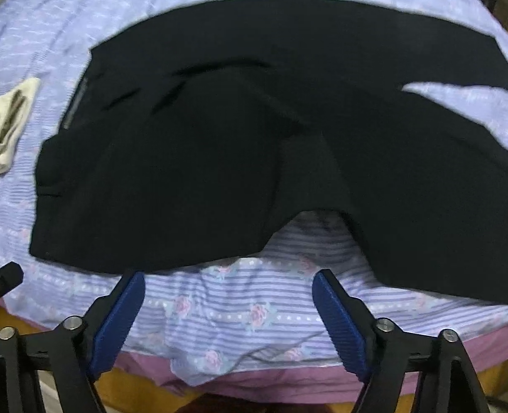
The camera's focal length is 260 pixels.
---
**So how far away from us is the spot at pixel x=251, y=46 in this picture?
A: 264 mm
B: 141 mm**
A

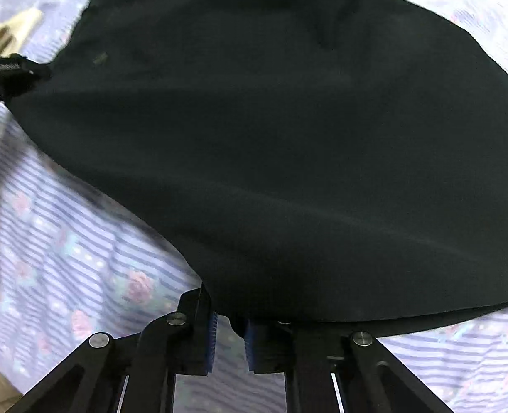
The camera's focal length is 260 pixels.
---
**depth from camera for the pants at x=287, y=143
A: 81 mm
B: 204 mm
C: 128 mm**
C

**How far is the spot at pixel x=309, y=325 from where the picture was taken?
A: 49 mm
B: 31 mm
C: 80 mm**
C

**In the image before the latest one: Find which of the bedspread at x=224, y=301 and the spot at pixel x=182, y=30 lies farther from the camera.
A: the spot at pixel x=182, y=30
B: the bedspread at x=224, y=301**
A

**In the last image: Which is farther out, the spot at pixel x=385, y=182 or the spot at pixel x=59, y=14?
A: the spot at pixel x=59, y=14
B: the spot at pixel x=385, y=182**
A

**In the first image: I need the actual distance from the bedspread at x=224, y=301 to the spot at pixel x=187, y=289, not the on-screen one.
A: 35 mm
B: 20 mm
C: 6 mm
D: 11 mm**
A

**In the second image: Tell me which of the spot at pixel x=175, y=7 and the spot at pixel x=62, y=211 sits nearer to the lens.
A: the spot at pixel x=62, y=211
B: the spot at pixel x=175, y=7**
A

